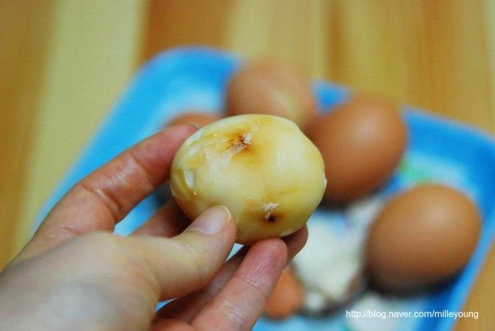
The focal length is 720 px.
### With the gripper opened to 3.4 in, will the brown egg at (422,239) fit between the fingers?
yes

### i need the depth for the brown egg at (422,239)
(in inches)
The distance from the camera to the brown egg at (422,239) comes out to 12.0 in.

